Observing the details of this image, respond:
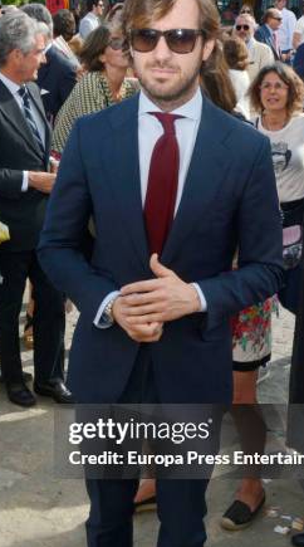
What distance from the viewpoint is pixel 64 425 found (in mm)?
3834

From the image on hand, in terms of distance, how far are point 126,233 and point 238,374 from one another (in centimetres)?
137

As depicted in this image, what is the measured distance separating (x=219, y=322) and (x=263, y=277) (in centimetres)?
18

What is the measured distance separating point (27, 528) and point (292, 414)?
1321 mm

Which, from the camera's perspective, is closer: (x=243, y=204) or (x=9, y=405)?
(x=243, y=204)

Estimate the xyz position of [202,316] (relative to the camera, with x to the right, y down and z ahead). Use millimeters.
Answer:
(141, 118, 2107)

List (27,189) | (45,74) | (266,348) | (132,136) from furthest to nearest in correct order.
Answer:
(45,74) > (27,189) > (266,348) > (132,136)

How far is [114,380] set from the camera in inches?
84.5

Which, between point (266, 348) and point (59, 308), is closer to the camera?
point (266, 348)

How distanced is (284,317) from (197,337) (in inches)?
143

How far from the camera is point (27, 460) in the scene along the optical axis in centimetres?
365

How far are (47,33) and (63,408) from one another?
204cm

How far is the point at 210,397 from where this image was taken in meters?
2.22

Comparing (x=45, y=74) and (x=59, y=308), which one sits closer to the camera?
(x=59, y=308)

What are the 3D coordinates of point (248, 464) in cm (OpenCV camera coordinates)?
(44, 86, 342)

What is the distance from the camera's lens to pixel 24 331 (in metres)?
5.23

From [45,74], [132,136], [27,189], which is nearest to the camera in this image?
[132,136]

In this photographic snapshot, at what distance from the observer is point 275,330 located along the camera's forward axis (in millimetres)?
5428

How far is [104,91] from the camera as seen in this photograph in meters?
4.24

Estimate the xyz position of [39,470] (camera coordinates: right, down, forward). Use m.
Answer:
(-0.53, 0.93, 3.57)

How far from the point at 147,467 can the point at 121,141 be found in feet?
4.43

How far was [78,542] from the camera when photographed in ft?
10.00

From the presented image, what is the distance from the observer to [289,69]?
3.99m
